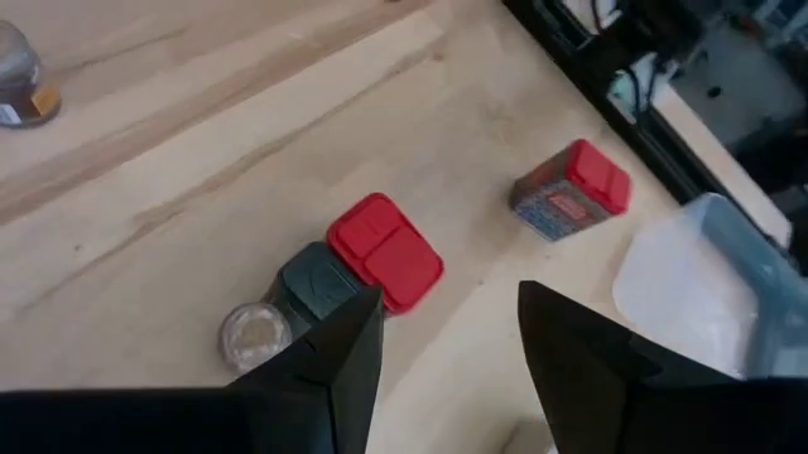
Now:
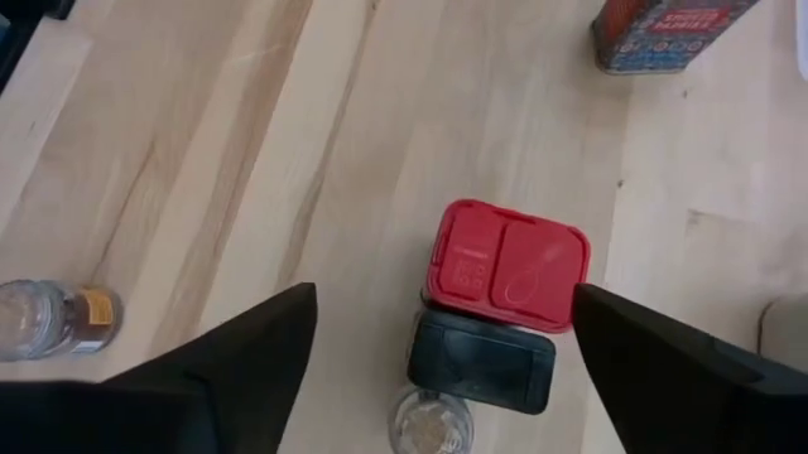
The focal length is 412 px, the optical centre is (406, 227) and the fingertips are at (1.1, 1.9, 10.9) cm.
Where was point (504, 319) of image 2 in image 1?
[366, 282]
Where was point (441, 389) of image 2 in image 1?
[295, 293]
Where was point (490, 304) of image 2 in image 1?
[362, 266]
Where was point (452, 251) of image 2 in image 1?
[357, 219]
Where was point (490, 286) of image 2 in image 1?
[368, 256]
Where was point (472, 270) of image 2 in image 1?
[362, 239]
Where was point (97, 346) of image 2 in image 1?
[17, 122]
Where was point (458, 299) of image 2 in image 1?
[344, 250]
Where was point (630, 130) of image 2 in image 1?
[505, 257]
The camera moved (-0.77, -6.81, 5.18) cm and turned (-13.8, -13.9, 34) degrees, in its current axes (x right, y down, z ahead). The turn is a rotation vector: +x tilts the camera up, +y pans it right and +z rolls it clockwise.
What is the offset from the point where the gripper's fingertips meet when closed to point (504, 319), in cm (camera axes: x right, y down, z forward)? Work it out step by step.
Match in image 1: (366, 282)
Lens distortion: small
Without the rotation = (366, 282) rotated by (13.8, 13.9, -34) degrees = (470, 171)
Parallax in y = 171 - 319 = -148 px
Pixels from centre = 171 - 227 = -56 px
Depth = (focal length * move down - pixels from centre * move ahead) / parallax = (412 * (-6.81) - (-56) * 5.18) / (-148) = (-2805.72 - (-290.08)) / (-148) = -2515.64 / (-148) = 17.0 cm
Right of the camera = (x - centre x) * depth / focal length = (504 - 406) * 17.0 / 412 = 4.0 cm
Down from the camera = (y - centre y) * depth / focal length = (319 - 227) * 17.0 / 412 = 3.8 cm
From the fingertips = (right, down, depth) - fingertips = (4.0, 3.8, 17.0) - (1.1, 1.9, 10.9) = (2.9, 1.9, 6.1) cm
Between the fingers? no
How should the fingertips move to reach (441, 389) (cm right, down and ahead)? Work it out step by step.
Match in image 1: (295, 293)
Lens distortion: small
Without the rotation = (295, 293) rotated by (13.8, 13.9, -34) degrees = (418, 218)
Parallax in y = 218 - 389 = -171 px
Pixels from centre = 218 - 227 = -9 px
Depth = (focal length * move down - pixels from centre * move ahead) / parallax = (412 * (-6.81) - (-9) * 5.18) / (-171) = (-2805.72 - (-46.62)) / (-171) = -2759.1 / (-171) = 16.1 cm
Right of the camera = (x - centre x) * depth / focal length = (441 - 406) * 16.1 / 412 = 1.4 cm
Down from the camera = (y - centre y) * depth / focal length = (389 - 227) * 16.1 / 412 = 6.3 cm
From the fingertips = (right, down, depth) - fingertips = (1.4, 6.3, 16.1) - (1.1, 1.9, 10.9) = (0.3, 4.4, 5.2) cm
Between the fingers? no
